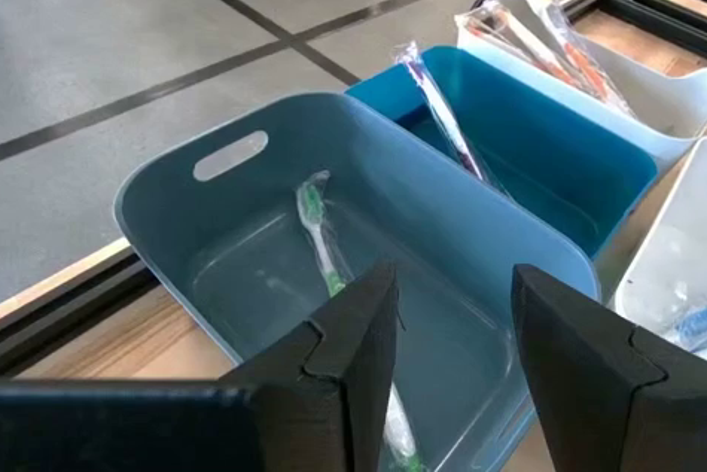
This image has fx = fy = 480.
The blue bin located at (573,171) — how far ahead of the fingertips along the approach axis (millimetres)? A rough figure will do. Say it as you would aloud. two hundred forty-five millimetres
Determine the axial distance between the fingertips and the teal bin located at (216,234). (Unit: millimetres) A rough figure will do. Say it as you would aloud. one hundred sixty millimetres
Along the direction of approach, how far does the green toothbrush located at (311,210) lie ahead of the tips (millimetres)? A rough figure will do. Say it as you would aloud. one hundred eighty-nine millimetres
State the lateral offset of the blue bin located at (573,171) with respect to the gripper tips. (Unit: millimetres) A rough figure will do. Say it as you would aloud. right by one hundred seven millimetres
